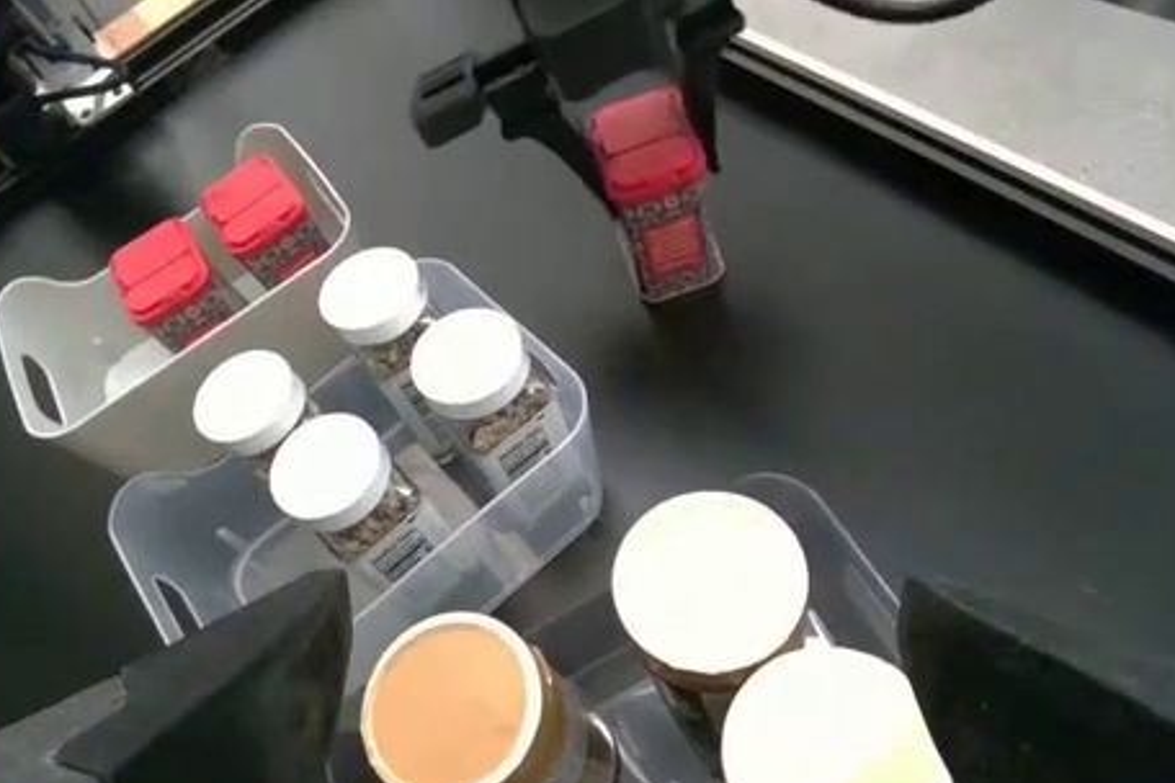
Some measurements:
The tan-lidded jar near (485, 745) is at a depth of 9 inches.
